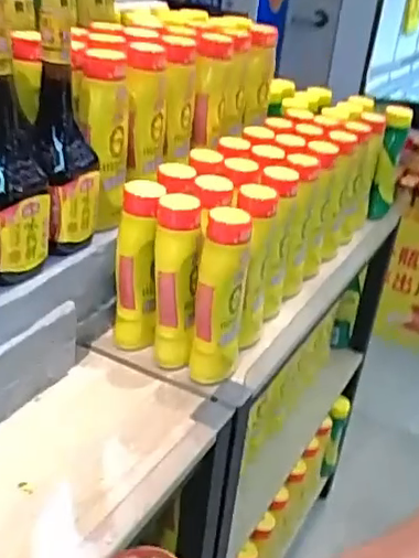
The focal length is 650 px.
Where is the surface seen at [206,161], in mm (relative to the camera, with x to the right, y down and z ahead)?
(-4, -167, 934)

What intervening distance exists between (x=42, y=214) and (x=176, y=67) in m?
0.320

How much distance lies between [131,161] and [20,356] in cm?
32.7

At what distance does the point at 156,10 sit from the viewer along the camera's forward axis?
3.827ft

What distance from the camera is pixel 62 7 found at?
3.075 ft

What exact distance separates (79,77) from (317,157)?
0.387 meters

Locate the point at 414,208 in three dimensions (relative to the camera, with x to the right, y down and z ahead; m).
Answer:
(0.724, -0.247, 2.306)

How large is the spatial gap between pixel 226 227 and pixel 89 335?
0.268m

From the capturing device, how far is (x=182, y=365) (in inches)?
33.69

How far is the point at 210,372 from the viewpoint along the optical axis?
2.705ft

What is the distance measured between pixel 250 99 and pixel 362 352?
2.329 feet

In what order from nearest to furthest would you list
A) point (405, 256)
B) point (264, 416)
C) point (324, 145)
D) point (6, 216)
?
1. point (6, 216)
2. point (324, 145)
3. point (264, 416)
4. point (405, 256)

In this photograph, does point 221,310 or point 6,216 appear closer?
point 6,216

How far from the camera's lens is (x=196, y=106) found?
1.020 metres

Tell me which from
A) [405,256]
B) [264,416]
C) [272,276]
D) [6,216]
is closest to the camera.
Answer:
[6,216]

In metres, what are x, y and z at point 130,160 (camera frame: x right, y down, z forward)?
(-0.109, -0.163, 0.909)

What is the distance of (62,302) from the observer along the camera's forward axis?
0.795 meters

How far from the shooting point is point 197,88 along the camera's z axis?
0.984 metres

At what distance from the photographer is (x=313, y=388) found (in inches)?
56.40

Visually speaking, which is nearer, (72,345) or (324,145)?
(72,345)

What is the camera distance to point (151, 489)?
0.670 metres

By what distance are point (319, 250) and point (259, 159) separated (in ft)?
0.752
